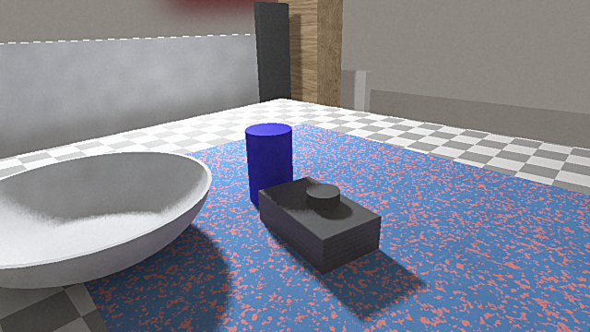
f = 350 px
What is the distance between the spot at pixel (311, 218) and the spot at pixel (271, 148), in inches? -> 3.1in
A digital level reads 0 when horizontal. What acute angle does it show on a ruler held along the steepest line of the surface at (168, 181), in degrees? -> 47 deg
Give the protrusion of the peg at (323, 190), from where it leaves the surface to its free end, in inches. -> 0.4in
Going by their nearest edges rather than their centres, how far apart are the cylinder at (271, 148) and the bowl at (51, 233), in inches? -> 1.4in
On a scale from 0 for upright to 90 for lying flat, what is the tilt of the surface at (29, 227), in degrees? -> 58 deg
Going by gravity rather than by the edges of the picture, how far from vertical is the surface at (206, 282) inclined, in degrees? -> 90 deg
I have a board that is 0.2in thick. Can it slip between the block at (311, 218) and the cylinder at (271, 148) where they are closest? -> yes
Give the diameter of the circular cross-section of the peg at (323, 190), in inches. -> 1.0in
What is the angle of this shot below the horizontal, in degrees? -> 22 deg
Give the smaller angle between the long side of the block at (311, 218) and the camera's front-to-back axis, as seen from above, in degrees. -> 33 deg
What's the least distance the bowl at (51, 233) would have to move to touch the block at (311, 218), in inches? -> 1.5in
